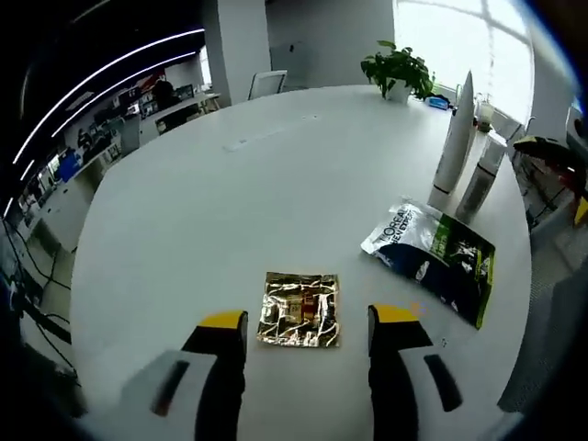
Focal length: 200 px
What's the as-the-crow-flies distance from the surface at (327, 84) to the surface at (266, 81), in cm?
About 200.4 cm apart.

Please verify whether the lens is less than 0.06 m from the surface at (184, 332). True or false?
False

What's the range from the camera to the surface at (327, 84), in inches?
Roughly 95.7 in from the viewpoint.

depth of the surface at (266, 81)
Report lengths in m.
Looks like 0.966 m.

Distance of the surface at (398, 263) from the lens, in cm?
Roughly 16.1 cm from the viewpoint.

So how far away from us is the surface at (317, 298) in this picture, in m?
It's about 0.153 m away.

